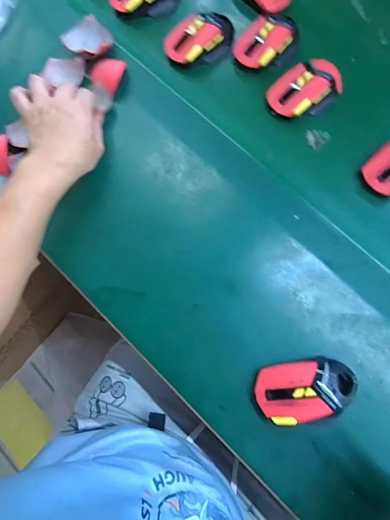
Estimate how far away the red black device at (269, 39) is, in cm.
49.8
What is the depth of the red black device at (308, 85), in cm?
48.0
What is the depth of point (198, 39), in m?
0.486
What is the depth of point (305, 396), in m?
0.358
